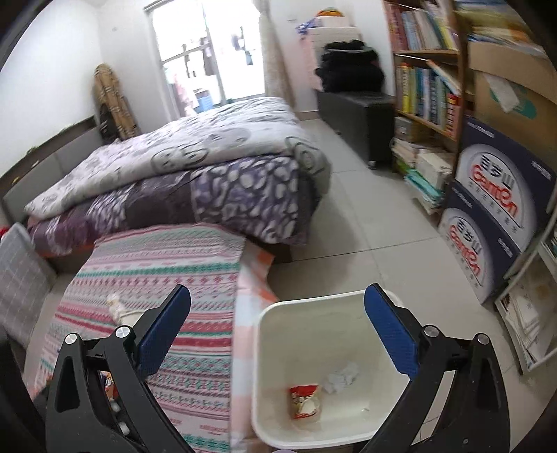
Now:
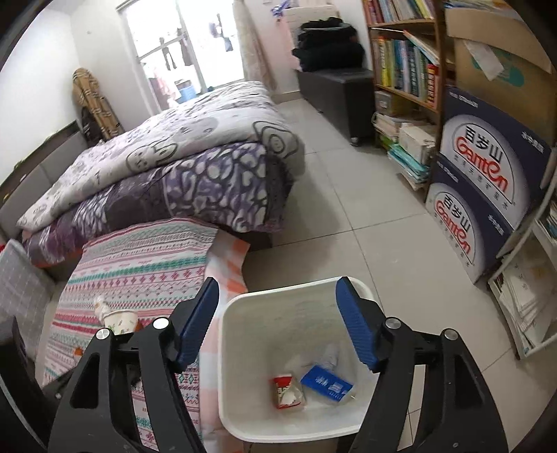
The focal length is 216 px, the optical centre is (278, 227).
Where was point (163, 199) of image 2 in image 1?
[191, 202]
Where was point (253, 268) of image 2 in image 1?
[275, 280]
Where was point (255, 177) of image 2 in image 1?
[287, 191]
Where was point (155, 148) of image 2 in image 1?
[184, 151]
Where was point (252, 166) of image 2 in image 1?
[286, 180]
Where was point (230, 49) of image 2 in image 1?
[251, 63]
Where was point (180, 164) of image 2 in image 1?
[211, 170]
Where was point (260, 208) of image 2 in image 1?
[290, 221]
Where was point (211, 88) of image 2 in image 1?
[231, 100]
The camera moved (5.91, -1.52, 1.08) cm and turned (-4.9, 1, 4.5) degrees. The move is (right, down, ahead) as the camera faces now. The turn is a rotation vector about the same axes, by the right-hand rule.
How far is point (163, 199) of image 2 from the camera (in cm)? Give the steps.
Same point in image 1: (191, 202)
Lens distortion: too large to triangulate
Depth: about 51.0 cm
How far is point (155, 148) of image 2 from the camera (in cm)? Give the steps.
Same point in image 1: (184, 151)
Lens distortion: too large to triangulate
Depth: about 53.9 cm
